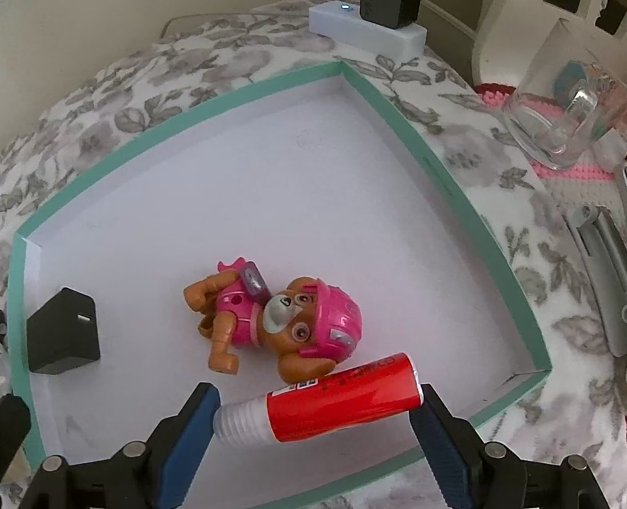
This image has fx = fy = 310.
Along the camera's viewing axis, how much farther is the spot at 118,250 than the spot at 250,420? (Unit: mm) Use a full sentence. -> Behind the spot at 250,420, at a greater camera distance, sits the spot at 118,250, by 86mm.
Given the spot at 281,313 and the spot at 401,298, return the one farther from the camera. Use a full sentence. -> Of the spot at 281,313 and the spot at 401,298, the camera is farther from the spot at 401,298.
Determine the distance from the spot at 239,493 to the spot at 401,298. (Unit: mm) Use a full sentence. -> Measured in 3D, the distance from the spot at 239,493 to the spot at 401,298 is 129mm.
Which is nearest the camera out of the spot at 463,90 and the spot at 180,114? Use a full sentence. -> Of the spot at 180,114 and the spot at 463,90, the one nearer the lens is the spot at 180,114.
what is distance between the spot at 118,250 and the spot at 250,420
(Unit: mm) Use a full sentence. -> The actual distance between the spot at 118,250 and the spot at 250,420 is close to 151mm.
